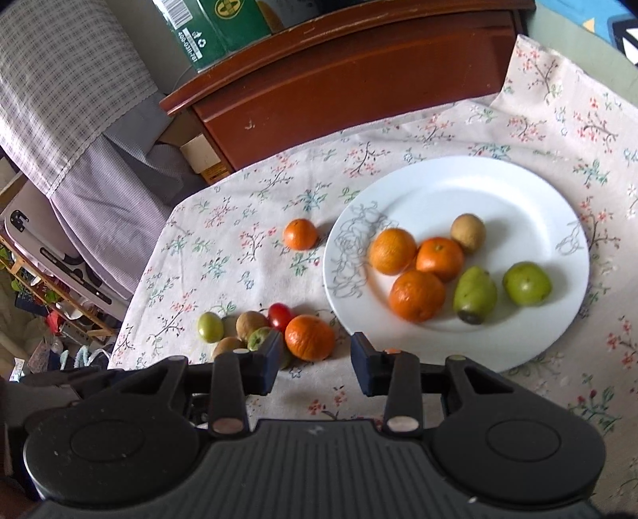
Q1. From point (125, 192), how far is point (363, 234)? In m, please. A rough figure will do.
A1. 0.51 m.

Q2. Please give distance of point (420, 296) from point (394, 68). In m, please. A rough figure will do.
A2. 0.28 m.

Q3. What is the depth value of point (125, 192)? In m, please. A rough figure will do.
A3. 0.50 m.

